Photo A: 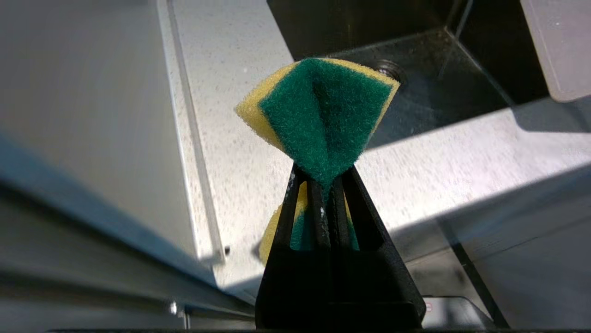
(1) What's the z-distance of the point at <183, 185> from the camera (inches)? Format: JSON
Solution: {"estimate_in": 12}
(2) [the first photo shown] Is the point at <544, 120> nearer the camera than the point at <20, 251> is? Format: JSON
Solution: {"estimate": false}
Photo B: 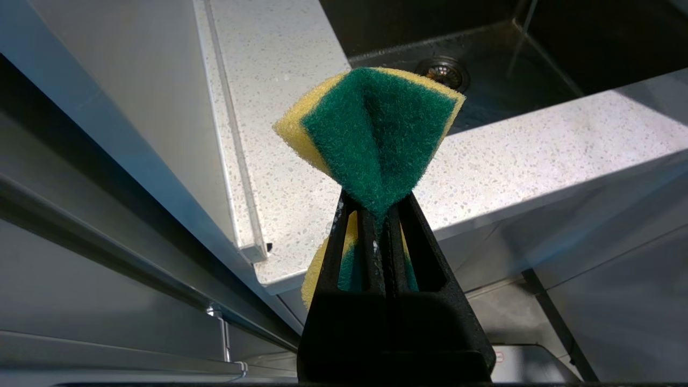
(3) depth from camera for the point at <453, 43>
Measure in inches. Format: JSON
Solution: {"estimate_in": 31}
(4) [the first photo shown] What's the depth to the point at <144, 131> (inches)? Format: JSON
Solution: {"estimate_in": 9}
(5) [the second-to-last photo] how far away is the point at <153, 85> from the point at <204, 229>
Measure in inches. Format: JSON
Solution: {"estimate_in": 6}
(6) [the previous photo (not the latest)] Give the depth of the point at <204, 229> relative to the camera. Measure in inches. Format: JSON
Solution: {"estimate_in": 11}
